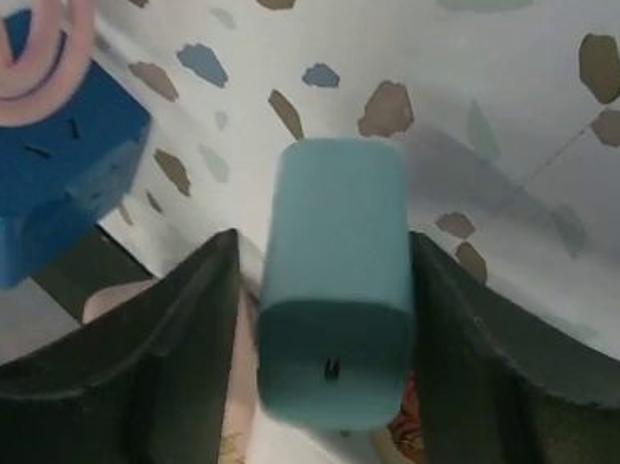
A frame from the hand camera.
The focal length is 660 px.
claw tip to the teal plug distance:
1.4 inches
